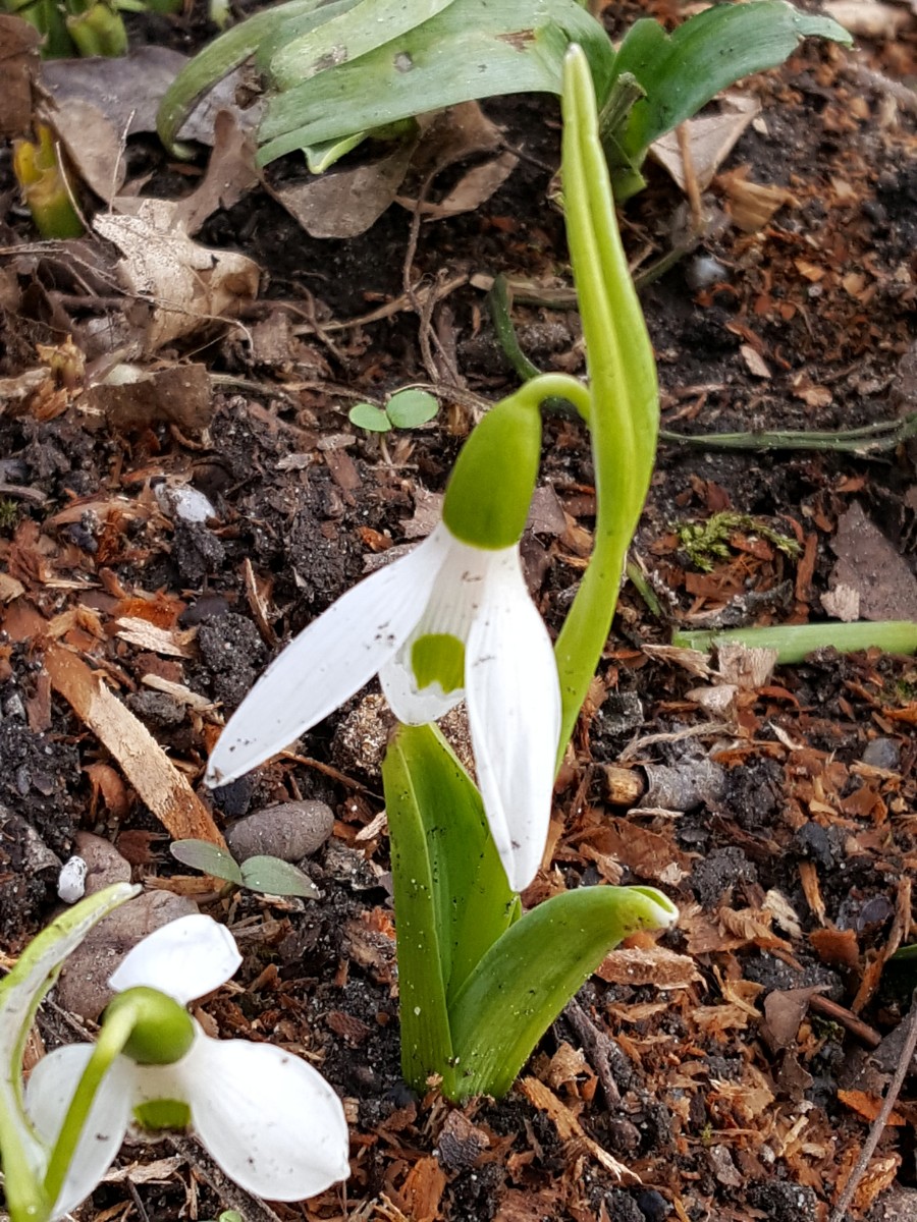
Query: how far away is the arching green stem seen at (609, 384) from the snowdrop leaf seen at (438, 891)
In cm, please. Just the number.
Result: 5.5
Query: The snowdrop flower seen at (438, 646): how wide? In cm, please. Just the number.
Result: 2.5
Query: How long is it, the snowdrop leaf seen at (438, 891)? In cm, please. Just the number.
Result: 3.3
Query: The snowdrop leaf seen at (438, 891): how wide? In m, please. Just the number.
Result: 0.010
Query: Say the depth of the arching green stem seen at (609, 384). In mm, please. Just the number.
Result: 130
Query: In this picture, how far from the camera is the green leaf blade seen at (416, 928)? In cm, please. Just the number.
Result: 15.5
